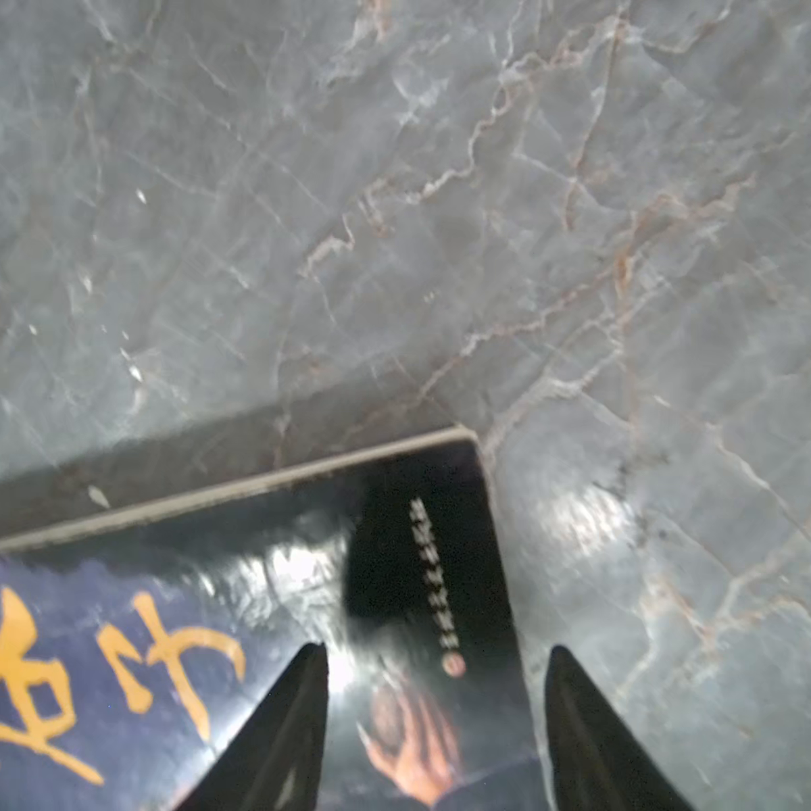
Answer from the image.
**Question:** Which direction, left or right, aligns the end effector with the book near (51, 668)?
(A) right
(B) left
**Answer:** (B) left

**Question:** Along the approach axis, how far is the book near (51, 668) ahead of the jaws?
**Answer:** 0.9cm

